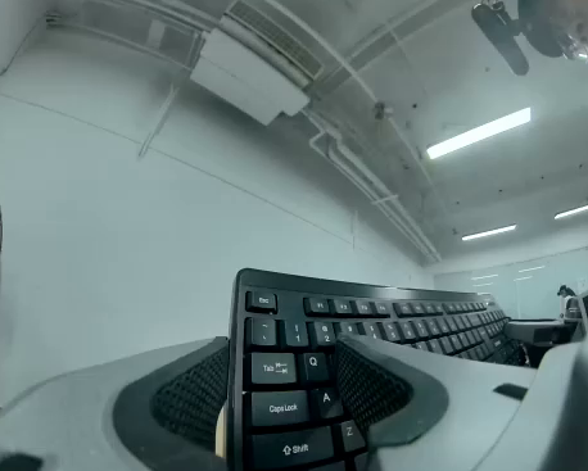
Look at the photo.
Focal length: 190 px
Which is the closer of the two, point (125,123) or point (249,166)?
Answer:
Point (125,123).
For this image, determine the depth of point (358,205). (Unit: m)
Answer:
2.98 m.
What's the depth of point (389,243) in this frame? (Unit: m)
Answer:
3.54 m.
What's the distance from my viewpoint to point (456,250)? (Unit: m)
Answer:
4.29 m.
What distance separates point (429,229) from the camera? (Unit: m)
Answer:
4.14 m.
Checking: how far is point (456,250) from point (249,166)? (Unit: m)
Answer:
5.36 m.
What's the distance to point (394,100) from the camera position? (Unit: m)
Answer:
2.03 m.
